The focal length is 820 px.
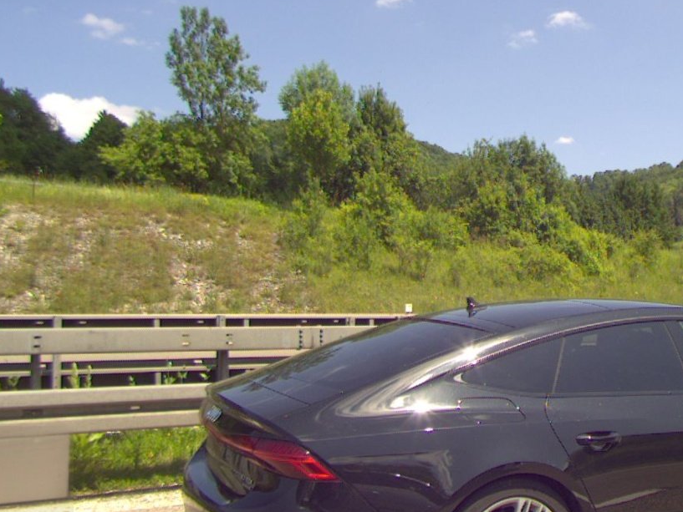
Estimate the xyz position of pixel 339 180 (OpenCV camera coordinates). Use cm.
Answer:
(9, -470, 5456)

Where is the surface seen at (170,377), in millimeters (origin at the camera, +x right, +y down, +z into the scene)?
(-1523, 1078, 7978)

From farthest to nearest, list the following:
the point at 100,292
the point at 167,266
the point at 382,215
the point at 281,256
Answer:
the point at 382,215, the point at 281,256, the point at 167,266, the point at 100,292

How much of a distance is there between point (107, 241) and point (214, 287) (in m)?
5.49

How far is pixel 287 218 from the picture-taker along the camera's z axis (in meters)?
35.6

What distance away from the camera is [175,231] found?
3474 cm

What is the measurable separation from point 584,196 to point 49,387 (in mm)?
68388

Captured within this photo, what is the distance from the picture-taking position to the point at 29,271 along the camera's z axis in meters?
29.0

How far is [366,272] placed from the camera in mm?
33609

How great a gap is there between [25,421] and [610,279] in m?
34.2

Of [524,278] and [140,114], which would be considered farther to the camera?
[140,114]

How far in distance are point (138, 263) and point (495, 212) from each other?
17006 mm

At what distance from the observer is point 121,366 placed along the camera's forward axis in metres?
7.85

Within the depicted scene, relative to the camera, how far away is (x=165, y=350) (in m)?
7.62

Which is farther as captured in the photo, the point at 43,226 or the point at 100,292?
the point at 43,226

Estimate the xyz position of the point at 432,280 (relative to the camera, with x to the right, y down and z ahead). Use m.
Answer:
(3.78, 0.94, 33.81)

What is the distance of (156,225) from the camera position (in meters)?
34.9

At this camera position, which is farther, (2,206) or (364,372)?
(2,206)

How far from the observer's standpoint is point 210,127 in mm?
54342

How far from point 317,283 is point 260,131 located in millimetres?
26785

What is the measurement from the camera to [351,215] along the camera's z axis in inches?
1407

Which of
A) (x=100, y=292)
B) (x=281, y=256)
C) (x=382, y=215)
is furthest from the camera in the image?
(x=382, y=215)

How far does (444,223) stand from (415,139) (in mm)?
18198
